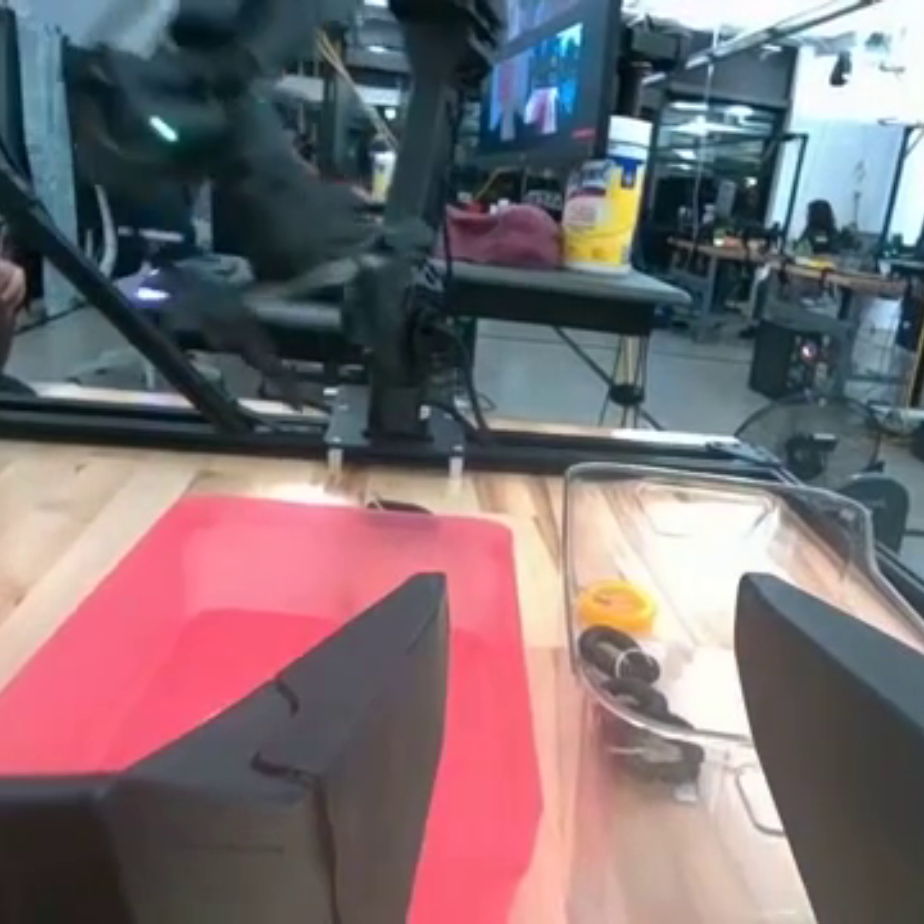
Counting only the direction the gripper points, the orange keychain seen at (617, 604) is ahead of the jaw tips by 37.8 cm.
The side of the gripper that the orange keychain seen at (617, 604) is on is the right.
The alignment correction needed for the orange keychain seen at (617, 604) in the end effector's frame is 5.1 cm right and 21.7 cm down.
